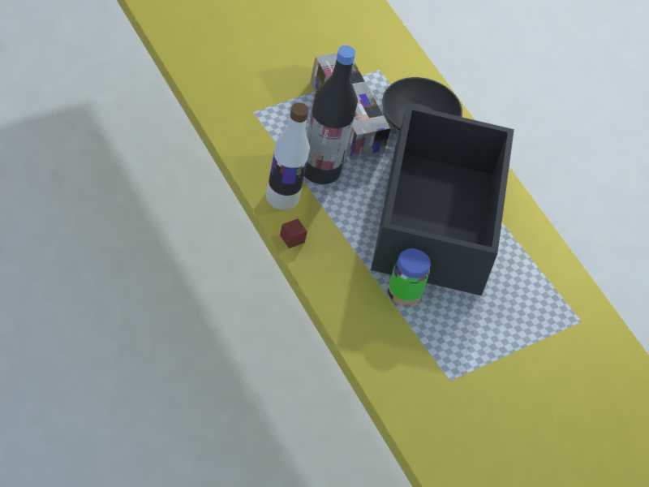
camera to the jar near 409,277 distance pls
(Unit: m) Roughly 2.65 m.
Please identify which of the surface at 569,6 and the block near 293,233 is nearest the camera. The block near 293,233.
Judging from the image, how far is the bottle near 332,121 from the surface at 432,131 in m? Roughly 0.24 m.
